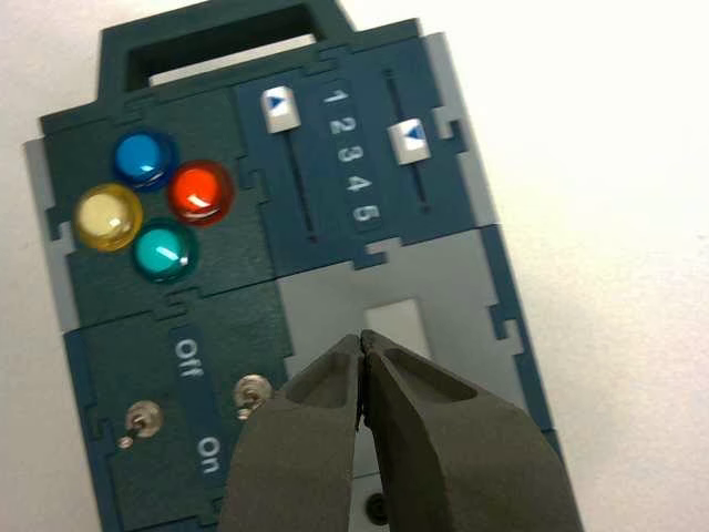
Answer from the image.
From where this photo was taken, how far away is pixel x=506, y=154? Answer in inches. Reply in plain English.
About 12.4 in.
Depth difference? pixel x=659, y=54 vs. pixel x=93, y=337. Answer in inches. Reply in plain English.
Looks like 4.0 in.
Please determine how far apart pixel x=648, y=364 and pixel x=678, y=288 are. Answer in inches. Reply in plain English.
It comes to 2.0 in.
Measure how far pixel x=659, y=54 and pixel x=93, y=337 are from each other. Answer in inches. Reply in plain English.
Close to 15.1 in.
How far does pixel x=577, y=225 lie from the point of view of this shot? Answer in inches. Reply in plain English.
12.3 in or so.
